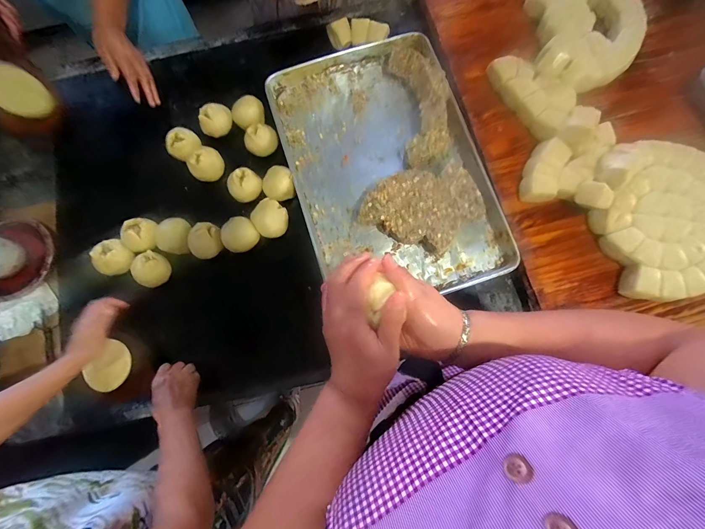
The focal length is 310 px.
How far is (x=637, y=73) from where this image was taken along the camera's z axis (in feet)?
2.381

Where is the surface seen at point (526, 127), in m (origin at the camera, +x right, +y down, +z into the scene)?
(0.392, -0.307, 0.698)

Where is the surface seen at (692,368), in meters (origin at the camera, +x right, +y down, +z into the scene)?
(0.282, 0.087, 0.258)

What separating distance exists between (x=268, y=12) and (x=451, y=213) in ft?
2.313

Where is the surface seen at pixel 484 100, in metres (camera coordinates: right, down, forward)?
(0.330, -0.407, 0.774)

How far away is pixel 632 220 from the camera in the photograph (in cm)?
61.5

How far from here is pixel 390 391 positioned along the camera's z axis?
40.8 cm

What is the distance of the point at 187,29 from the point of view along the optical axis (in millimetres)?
921

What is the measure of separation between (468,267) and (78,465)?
1028mm

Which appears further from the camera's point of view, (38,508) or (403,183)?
(403,183)

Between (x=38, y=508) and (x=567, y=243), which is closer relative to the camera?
(x=38, y=508)

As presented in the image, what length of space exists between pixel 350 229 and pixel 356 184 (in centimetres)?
11.0

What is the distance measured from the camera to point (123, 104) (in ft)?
2.595

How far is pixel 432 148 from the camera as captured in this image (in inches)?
27.12

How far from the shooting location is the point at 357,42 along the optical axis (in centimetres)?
77.9

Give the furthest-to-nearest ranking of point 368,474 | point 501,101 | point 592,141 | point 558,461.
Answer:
point 501,101 → point 592,141 → point 368,474 → point 558,461

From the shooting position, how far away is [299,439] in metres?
0.309

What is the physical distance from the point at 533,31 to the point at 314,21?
552mm

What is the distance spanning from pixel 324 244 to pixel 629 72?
0.830 meters

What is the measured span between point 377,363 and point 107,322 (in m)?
0.612

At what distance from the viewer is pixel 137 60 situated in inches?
27.81

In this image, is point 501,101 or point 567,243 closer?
point 567,243

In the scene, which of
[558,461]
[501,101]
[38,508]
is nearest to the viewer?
[558,461]
